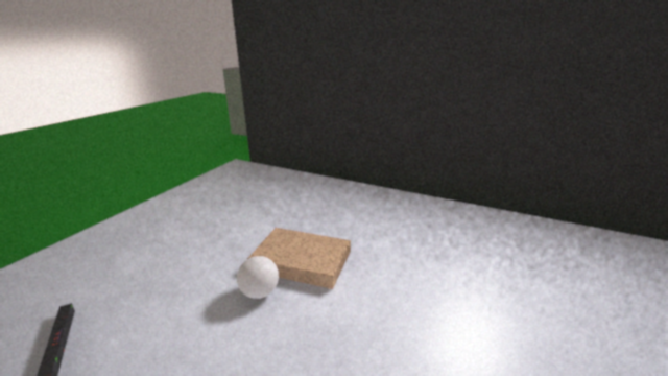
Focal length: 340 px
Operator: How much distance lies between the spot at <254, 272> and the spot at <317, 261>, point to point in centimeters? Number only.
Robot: 7.7
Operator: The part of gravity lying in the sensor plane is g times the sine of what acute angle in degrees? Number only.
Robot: 65
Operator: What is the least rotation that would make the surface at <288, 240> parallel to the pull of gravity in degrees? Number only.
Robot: 90
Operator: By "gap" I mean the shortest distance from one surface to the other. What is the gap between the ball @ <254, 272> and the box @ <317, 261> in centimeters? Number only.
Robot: 0.7
